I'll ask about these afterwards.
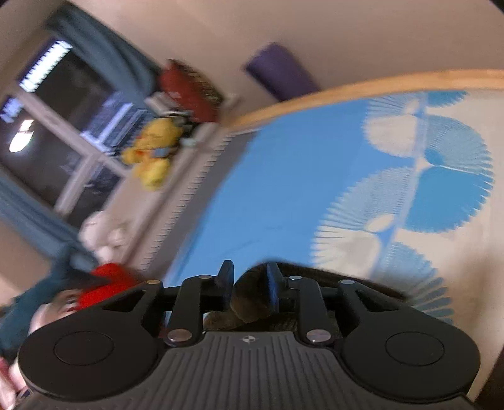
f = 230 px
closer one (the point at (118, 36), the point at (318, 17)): point at (318, 17)
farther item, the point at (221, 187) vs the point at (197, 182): point at (197, 182)
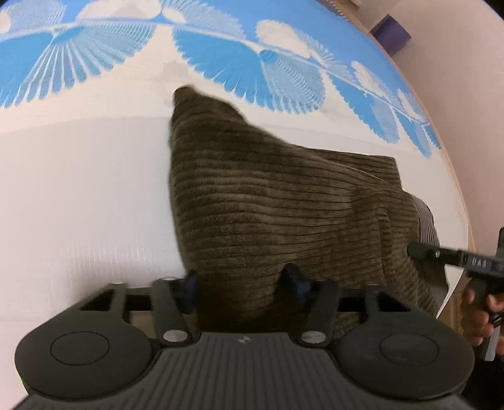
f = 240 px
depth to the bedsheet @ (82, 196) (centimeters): 12.8
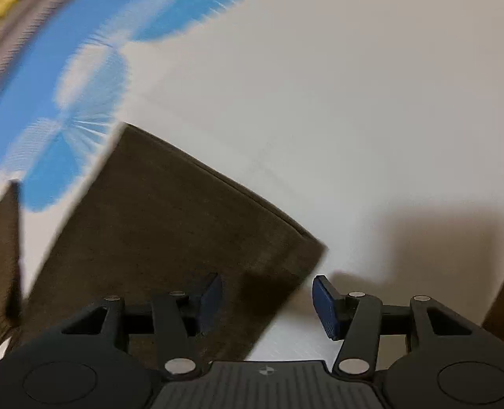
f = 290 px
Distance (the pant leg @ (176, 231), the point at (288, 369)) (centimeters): 19.4
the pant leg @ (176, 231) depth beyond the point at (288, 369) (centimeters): 18.0
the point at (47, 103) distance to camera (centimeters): 43.1
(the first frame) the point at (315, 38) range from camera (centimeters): 76.4
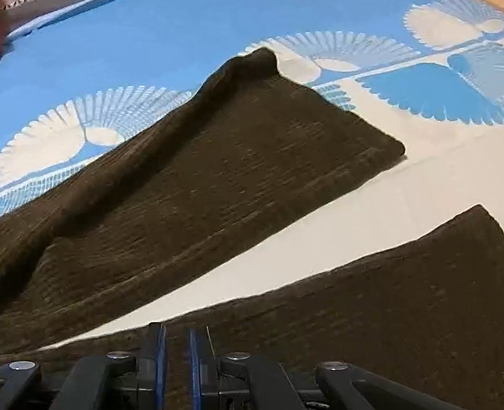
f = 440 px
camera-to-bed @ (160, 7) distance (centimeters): 77.9
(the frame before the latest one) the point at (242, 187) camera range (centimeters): 23.0
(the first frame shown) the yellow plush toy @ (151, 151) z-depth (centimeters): 109.5
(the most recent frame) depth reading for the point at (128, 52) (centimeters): 64.2
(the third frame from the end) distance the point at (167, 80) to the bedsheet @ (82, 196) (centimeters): 13.3
